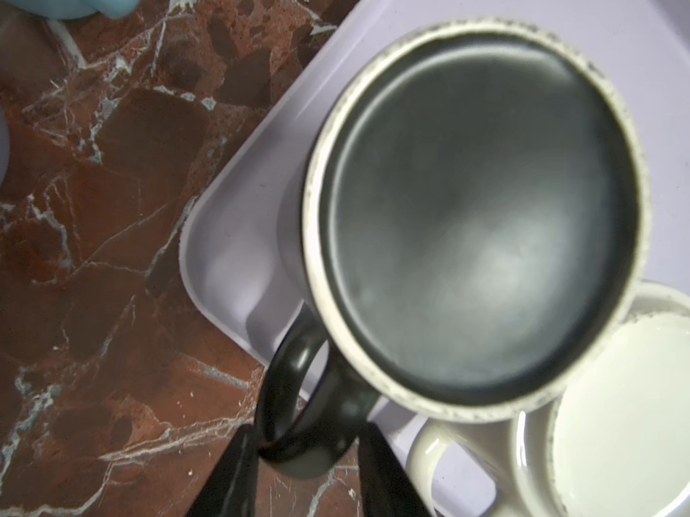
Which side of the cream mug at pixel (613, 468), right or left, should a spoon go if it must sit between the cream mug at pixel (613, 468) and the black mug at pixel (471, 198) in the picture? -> left
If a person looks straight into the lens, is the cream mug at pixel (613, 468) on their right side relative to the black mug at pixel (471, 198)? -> no
